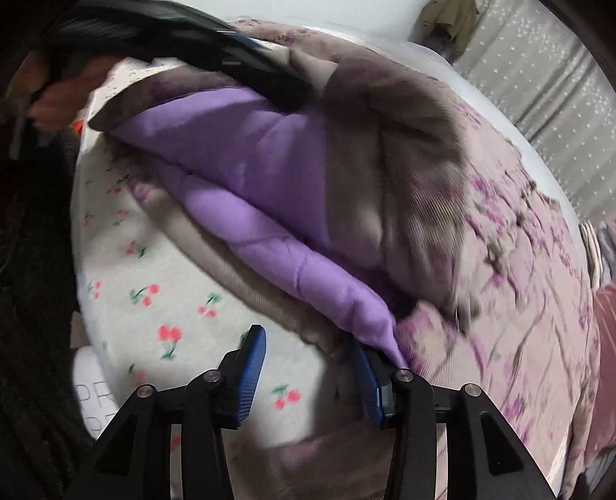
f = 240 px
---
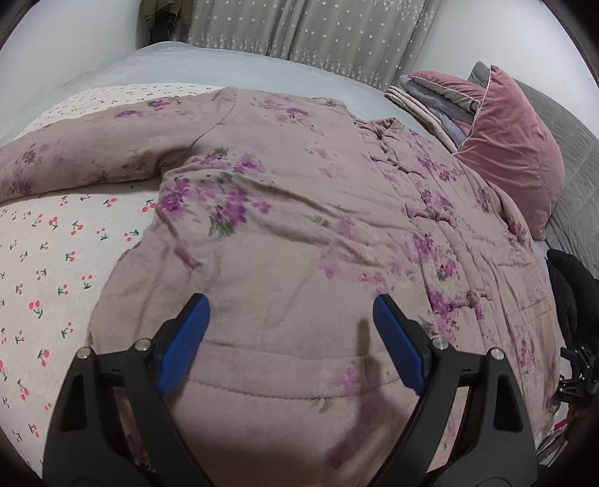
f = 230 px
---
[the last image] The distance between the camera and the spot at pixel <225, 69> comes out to 59.0 centimeters.
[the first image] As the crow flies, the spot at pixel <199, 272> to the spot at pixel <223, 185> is 4.6 centimeters.
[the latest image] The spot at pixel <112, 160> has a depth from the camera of 15.4 centimeters.
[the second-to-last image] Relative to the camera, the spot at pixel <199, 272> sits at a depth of 11.2 centimeters.
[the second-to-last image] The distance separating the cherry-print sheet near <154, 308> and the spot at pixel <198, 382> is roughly 5.1 centimeters.
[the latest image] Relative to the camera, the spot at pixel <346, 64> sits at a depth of 185.0 centimeters.
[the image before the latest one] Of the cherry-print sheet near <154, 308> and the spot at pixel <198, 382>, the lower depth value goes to the spot at pixel <198, 382>.
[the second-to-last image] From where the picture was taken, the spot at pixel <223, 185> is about 11.1 centimeters away.
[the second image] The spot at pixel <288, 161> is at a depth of 19.5 centimeters.
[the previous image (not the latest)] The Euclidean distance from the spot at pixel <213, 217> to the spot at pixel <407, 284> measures 9.2 centimeters.
